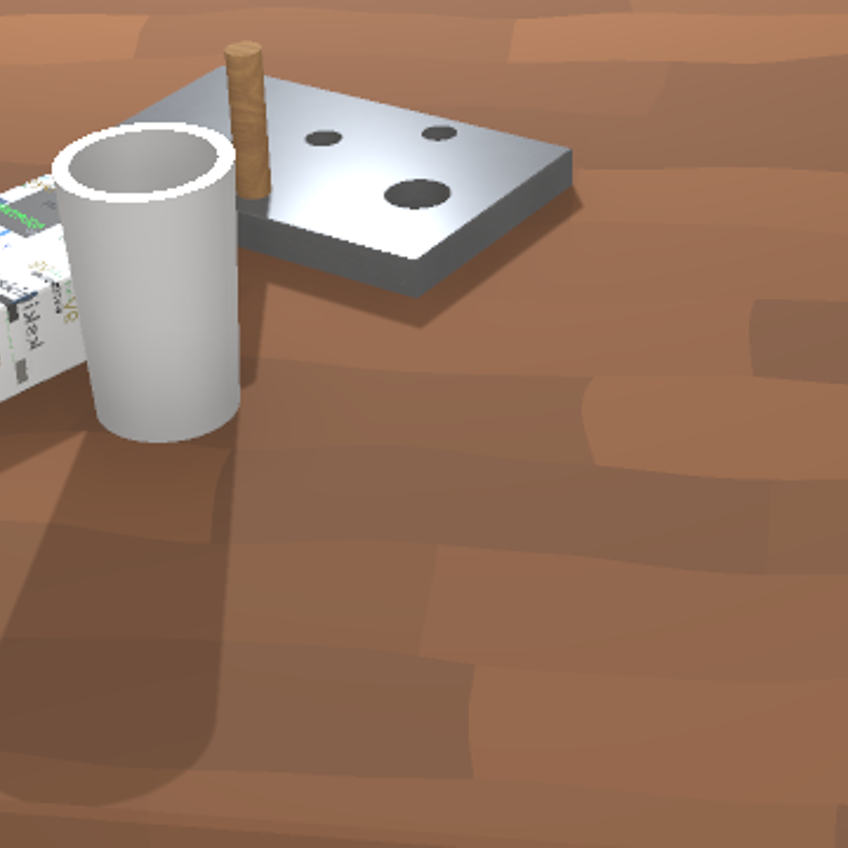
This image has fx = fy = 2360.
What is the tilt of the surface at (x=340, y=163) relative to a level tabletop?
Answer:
approximately 0 degrees
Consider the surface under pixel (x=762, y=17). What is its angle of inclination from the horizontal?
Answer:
approximately 0 degrees
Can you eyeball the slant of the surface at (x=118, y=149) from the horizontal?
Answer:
approximately 87 degrees
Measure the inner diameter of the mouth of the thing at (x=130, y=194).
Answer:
approximately 0.041 m
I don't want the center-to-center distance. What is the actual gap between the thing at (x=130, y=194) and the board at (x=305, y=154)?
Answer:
approximately 0.068 m
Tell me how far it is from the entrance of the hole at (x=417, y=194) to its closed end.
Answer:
approximately 0.007 m
